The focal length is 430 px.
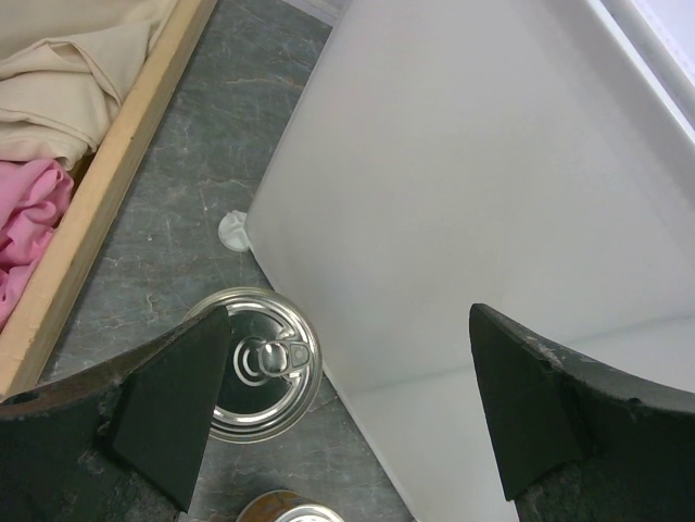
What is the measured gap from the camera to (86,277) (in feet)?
1.015

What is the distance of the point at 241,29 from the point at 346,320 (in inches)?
13.97

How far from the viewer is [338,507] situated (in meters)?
0.330

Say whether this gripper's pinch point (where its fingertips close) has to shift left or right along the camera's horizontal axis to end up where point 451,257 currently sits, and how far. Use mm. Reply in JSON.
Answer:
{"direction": "right", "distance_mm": 46}

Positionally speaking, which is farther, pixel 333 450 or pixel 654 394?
pixel 333 450

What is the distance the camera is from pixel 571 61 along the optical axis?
0.400 feet

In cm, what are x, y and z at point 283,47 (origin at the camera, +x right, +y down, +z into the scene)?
(-7.9, -23.9, 47.2)

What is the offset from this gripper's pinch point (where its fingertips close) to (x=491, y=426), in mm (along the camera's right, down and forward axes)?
(43, 30, -24)

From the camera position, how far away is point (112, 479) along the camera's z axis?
7.8 centimetres

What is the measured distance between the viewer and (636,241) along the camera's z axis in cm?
12.9

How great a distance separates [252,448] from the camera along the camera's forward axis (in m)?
0.318

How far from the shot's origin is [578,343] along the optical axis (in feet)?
0.525

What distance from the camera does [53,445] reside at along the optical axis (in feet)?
0.207

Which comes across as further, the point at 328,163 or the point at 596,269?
the point at 328,163

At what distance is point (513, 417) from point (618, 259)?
67 mm

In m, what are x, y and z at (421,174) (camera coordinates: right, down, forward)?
(0.029, -0.037, 0.183)

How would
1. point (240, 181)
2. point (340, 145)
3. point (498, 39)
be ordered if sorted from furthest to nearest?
point (240, 181) > point (340, 145) > point (498, 39)

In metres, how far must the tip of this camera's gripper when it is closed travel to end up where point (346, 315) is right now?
0.137

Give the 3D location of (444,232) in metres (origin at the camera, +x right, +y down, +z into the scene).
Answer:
(0.040, -0.012, 0.187)

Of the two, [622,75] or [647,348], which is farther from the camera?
[647,348]

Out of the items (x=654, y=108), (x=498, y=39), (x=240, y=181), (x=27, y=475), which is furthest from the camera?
(x=240, y=181)

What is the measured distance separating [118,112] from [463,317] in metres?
0.292

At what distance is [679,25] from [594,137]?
3.8 centimetres

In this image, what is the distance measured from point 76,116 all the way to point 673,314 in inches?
13.83

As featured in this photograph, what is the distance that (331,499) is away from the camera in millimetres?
330

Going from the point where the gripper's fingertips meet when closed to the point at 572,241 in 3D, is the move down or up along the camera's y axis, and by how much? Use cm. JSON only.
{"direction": "up", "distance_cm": 2.5}
